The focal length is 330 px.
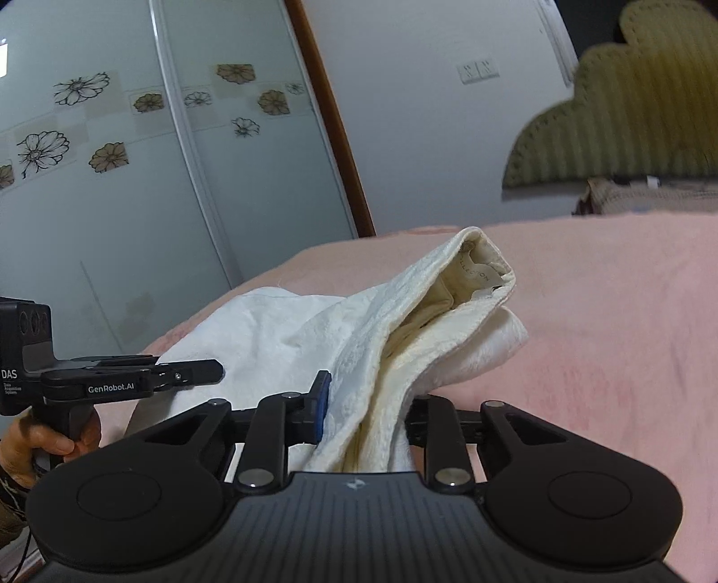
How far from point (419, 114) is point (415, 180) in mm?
342

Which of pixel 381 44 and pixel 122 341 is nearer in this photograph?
pixel 122 341

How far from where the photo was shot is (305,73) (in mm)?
1482

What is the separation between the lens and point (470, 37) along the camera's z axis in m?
1.087

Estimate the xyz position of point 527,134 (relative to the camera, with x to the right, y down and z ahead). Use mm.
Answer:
(721, -705, 1157)

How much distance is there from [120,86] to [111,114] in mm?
116

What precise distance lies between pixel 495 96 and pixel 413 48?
456 millimetres

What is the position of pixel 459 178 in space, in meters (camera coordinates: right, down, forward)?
(0.484, -0.583, 1.457)

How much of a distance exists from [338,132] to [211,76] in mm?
766

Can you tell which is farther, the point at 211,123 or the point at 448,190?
the point at 448,190

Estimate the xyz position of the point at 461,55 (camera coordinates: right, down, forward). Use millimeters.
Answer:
(467, -1106, 1156)

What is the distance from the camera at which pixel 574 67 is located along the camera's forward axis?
92.0 cm

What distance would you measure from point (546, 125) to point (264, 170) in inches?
47.76

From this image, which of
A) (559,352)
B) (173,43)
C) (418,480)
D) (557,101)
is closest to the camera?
(418,480)

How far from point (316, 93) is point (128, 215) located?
1.207 m

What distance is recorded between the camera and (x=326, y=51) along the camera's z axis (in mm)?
1448

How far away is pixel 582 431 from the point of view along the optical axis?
0.639ft

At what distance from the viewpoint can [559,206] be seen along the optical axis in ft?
4.048

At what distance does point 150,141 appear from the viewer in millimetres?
872

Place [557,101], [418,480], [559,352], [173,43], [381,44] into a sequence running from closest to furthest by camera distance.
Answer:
[418,480]
[559,352]
[173,43]
[557,101]
[381,44]

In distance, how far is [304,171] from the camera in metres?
1.510

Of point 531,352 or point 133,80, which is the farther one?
point 133,80

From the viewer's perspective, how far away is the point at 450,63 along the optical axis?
119.9cm
